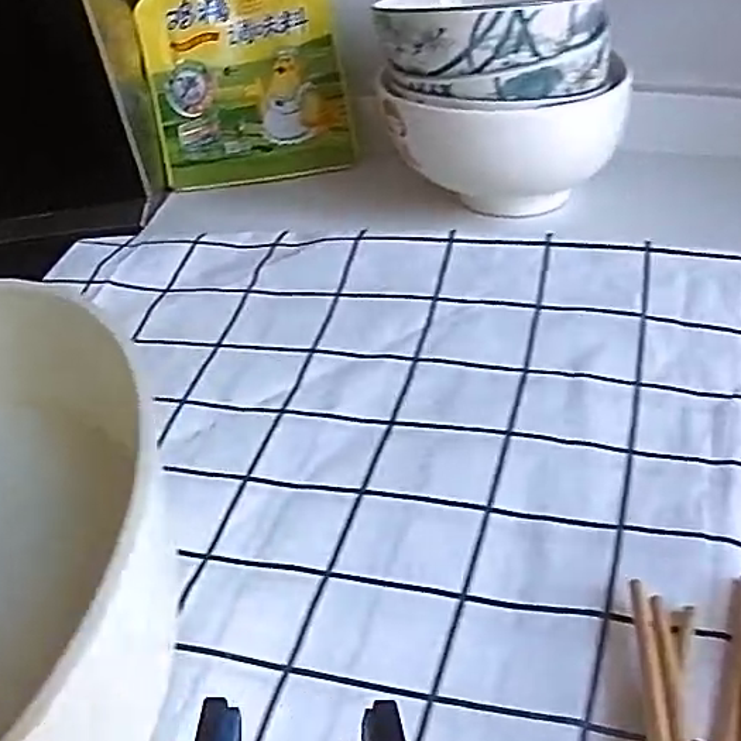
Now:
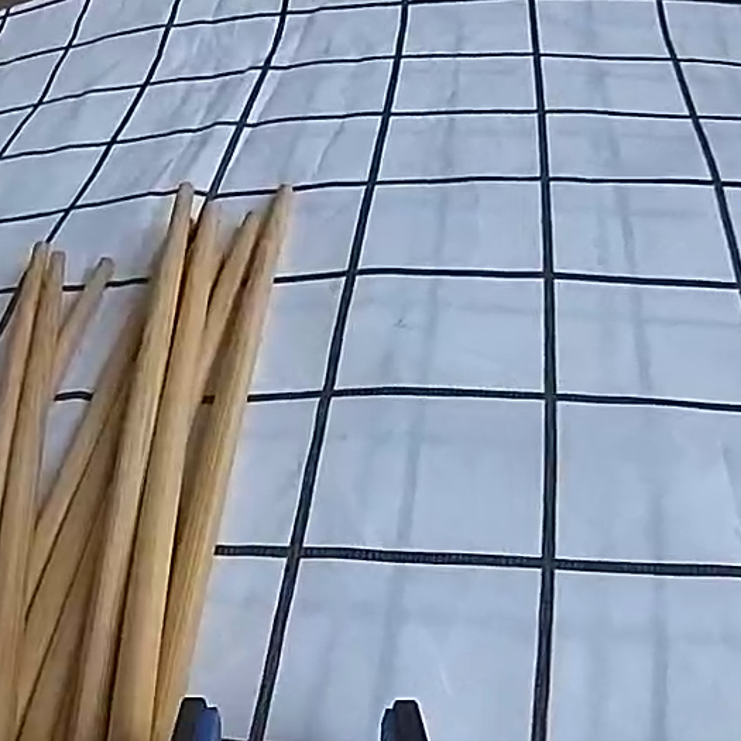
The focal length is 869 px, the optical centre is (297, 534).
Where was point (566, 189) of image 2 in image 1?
out of view
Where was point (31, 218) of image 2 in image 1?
[581, 525]
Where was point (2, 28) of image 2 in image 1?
[450, 255]
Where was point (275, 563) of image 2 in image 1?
out of view
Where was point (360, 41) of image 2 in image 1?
out of view
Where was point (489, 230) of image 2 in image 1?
out of view
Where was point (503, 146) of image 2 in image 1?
out of view
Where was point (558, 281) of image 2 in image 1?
out of view
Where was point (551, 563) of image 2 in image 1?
out of view
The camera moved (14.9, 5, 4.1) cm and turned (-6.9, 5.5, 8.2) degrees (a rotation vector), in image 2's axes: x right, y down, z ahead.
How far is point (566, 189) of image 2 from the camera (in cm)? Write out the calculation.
In image 1: out of view, so can't triangulate
Depth ≈ 20.6 cm
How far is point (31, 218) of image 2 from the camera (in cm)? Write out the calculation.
In image 1: (581, 525)
Lens distortion: too large to triangulate
Depth ≈ 25.0 cm
